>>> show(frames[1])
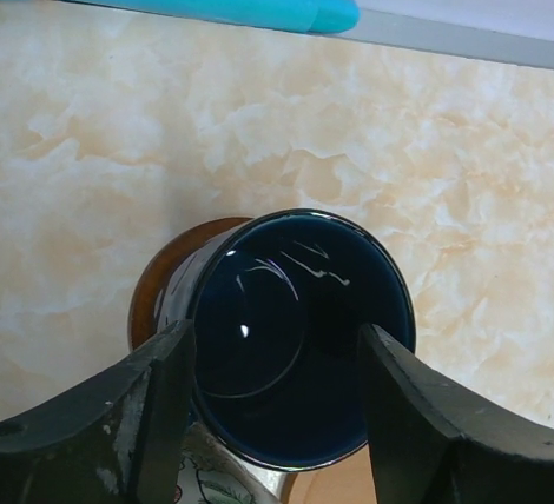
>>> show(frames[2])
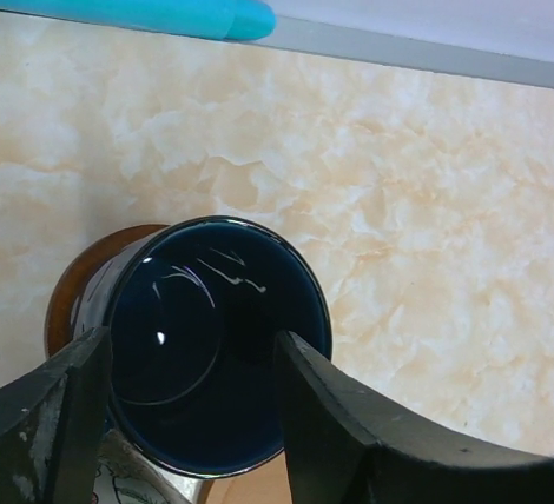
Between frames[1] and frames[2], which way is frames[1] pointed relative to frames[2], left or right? left
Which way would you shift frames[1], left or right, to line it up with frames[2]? left
